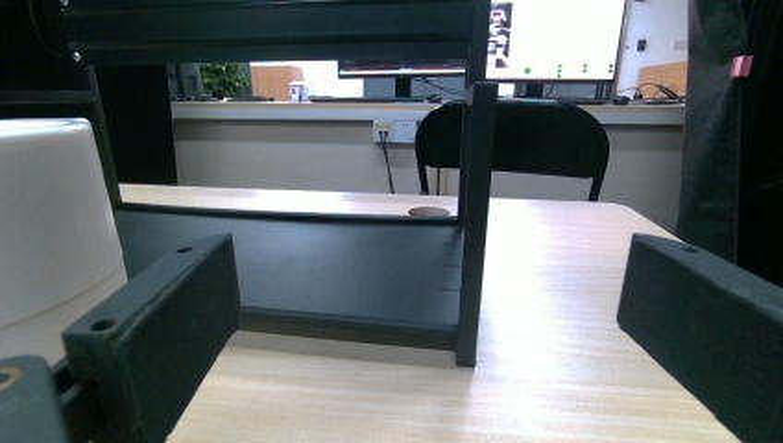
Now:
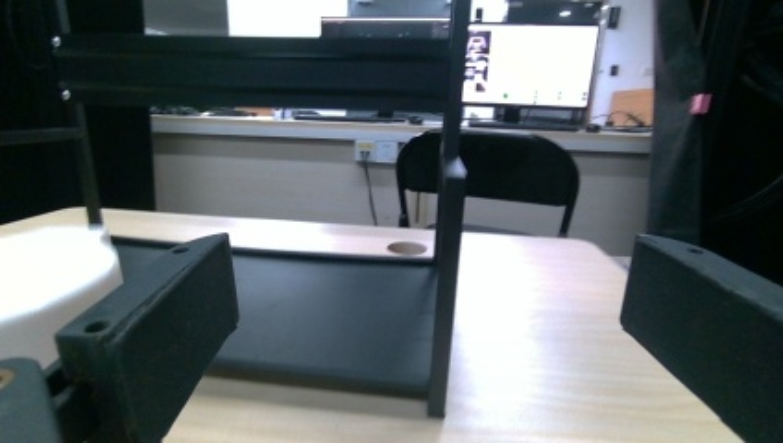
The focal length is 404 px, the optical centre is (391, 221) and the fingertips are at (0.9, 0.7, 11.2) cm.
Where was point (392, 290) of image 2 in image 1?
[414, 247]
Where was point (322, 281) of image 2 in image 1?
[340, 239]
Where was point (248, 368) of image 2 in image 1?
[264, 316]
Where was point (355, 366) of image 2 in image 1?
[376, 313]
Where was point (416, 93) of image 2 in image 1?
[438, 37]
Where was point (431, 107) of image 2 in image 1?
[454, 52]
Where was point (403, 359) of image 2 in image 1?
[427, 307]
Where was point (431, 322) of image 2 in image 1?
[457, 275]
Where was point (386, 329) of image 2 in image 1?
[409, 281]
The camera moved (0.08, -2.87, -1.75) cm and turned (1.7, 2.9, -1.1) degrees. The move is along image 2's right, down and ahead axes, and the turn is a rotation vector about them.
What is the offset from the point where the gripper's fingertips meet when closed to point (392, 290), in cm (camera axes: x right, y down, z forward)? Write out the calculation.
Same point in image 1: (414, 247)
Lens distortion: small
With the camera's turn undone = (414, 247) rotated by (-1.7, -2.9, 1.1) degrees = (393, 259)
Shift in y = 259 - 290 = -31 px
Pixels from centre = 259 - 221 = 38 px
Depth = (focal length * move down - pixels from centre * move ahead) / shift = (404 * (-2.87) - 38 * (-1.75)) / (-31) = (-1159.48 - (-66.5)) / (-31) = -1092.98 / (-31) = 35.3 cm
Right of the camera = (x - centre x) * depth / focal length = (392 - 391) * 35.3 / 404 = 0.1 cm
Down from the camera = (y - centre y) * depth / focal length = (290 - 221) * 35.3 / 404 = 6.0 cm
Offset = (right, down, depth) - fingertips = (0.1, 6.0, 35.3) - (0.9, 0.7, 11.2) = (-0.8, 5.3, 24.1) cm
Would closing now pinch that exact spot? no
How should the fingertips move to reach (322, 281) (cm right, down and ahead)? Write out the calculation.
Same point in image 1: (340, 239)
Lens distortion: small
With the camera's turn undone = (340, 239) rotated by (-1.7, -2.9, 1.1) degrees = (319, 250)
Shift in y = 250 - 281 = -31 px
Pixels from centre = 250 - 221 = 29 px
Depth = (focal length * move down - pixels from centre * move ahead) / shift = (404 * (-2.87) - 29 * (-1.75)) / (-31) = (-1159.48 - (-50.75)) / (-31) = -1108.73 / (-31) = 35.8 cm
Right of the camera = (x - centre x) * depth / focal length = (322 - 391) * 35.8 / 404 = -6.1 cm
Down from the camera = (y - centre y) * depth / focal length = (281 - 221) * 35.8 / 404 = 5.3 cm
Offset = (right, down, depth) - fingertips = (-6.1, 5.3, 35.8) - (0.9, 0.7, 11.2) = (-7.0, 4.6, 24.6) cm
Would closing now pinch that exact spot? no
